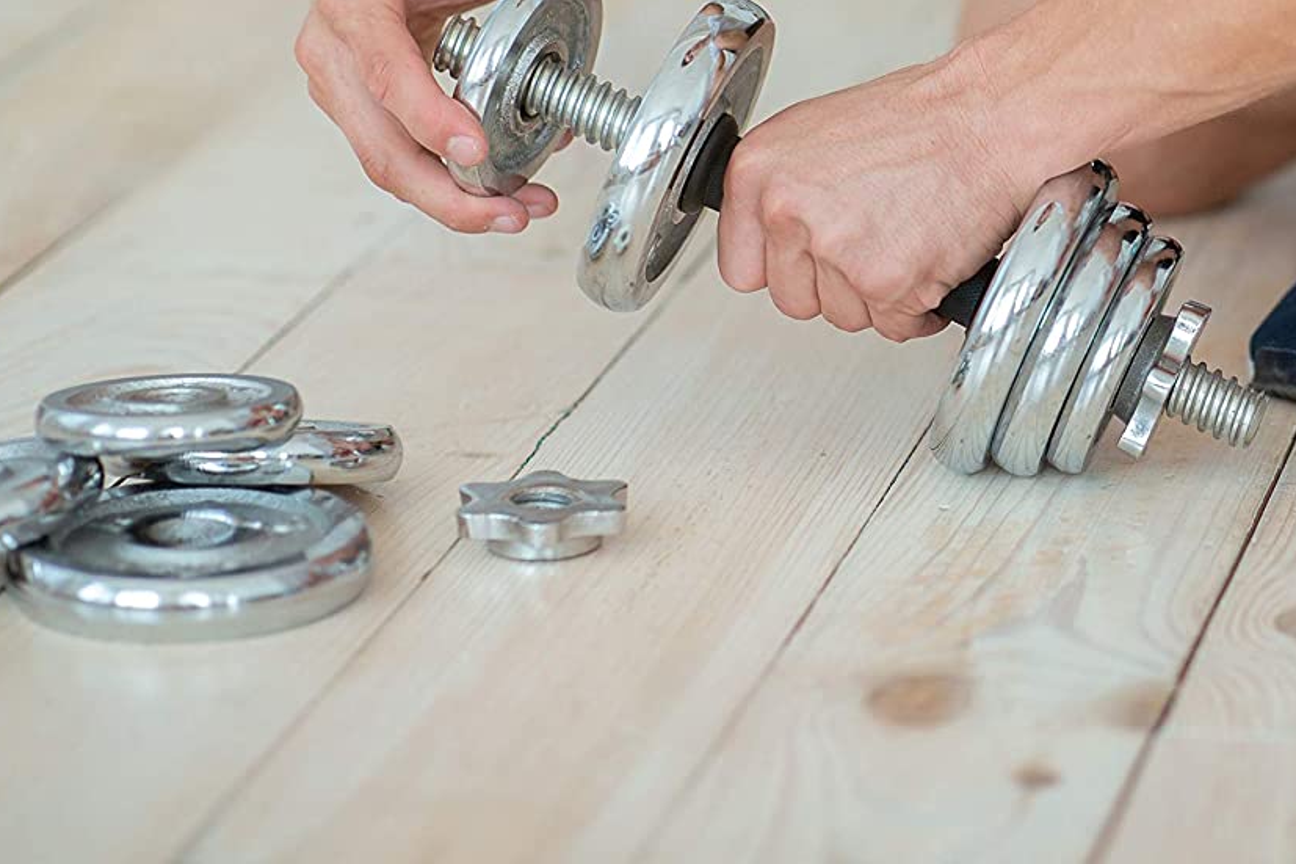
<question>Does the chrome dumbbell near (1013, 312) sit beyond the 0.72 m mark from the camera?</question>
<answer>Yes.</answer>
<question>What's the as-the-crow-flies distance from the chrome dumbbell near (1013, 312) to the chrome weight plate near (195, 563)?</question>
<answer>~0.35 m.</answer>
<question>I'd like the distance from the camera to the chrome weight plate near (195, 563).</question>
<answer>~1.73 m.</answer>
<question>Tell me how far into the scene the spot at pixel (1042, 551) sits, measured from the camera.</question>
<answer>~1.82 m.</answer>
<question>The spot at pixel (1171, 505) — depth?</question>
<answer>~1.86 m.</answer>
